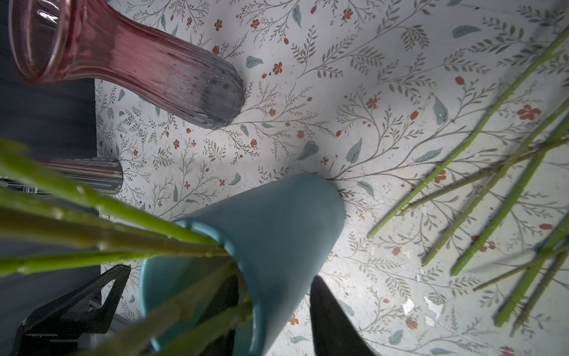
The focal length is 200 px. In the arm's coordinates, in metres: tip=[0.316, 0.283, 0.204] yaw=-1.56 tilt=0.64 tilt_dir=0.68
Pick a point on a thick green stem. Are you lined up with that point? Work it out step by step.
Thick green stem: at (392, 213)
Spot straight below the gripper: (276, 288)
Offset right in the image ≈ 0.064 m
Offset up in the image ≈ 0.012 m
Image right, in the arm's axes = (cos(yaw), sin(yaw)) = (cos(-1.56), sin(-1.56)) = (0.011, -1.000)
Image up, in the arm's axes = (-sin(yaw), cos(yaw)) = (1.000, 0.011)
Move = offset right × image right + offset up × image up = 0.064 × (0.011, -1.000) + 0.012 × (1.000, 0.011) = (0.013, -0.064) m
Target = tip + move = (0.316, 0.283) + (0.013, -0.064) = (0.329, 0.219) m
Distance to move = √(0.013² + (-0.064)²) = 0.065 m
Lined up (within 0.02 m)? 0.065 ≥ 0.02, so no
